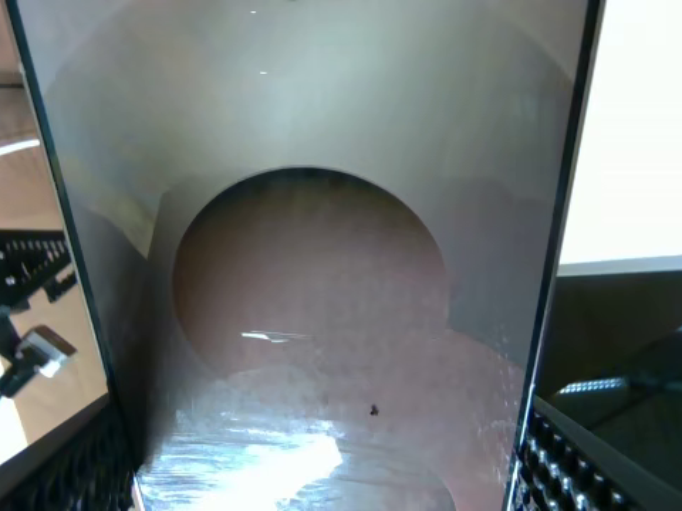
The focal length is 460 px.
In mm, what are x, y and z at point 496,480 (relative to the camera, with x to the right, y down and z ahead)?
(30, 44, 90)

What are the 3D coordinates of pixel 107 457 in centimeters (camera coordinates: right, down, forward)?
(-4.1, 3.5, 7.9)

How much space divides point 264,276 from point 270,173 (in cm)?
1.7

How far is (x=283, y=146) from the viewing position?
0.223 feet

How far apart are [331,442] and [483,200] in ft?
0.172

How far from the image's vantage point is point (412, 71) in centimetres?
6.4

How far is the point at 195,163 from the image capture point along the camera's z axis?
0.069 metres

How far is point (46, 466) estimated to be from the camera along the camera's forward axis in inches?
2.54

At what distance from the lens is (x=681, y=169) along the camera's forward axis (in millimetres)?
448

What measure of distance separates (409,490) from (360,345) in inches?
1.37

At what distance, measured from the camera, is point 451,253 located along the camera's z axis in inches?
2.91

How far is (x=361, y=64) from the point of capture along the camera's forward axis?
0.064 meters

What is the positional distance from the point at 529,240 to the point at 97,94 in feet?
0.223

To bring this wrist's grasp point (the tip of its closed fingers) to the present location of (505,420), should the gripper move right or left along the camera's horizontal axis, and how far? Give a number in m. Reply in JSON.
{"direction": "right", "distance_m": 0.033}

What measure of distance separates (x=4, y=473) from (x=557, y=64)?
95 millimetres

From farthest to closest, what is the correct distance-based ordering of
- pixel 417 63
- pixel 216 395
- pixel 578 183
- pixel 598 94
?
1. pixel 578 183
2. pixel 598 94
3. pixel 216 395
4. pixel 417 63

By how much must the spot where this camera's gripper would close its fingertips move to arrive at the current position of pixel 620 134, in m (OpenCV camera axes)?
(0.301, -0.164, 0.400)

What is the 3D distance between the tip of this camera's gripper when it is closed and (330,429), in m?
0.009

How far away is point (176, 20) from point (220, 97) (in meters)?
0.011

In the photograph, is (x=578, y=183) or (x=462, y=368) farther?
(x=578, y=183)

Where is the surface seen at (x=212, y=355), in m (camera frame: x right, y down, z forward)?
(-0.023, 0.018, 0.081)

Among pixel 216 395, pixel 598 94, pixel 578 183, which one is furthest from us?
pixel 578 183

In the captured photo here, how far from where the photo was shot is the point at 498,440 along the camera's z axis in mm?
87

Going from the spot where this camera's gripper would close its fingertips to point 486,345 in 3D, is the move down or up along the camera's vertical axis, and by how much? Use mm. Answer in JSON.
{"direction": "up", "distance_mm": 18}

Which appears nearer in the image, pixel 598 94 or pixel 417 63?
pixel 417 63

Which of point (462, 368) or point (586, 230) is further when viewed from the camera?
point (586, 230)

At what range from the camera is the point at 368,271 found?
0.247 feet
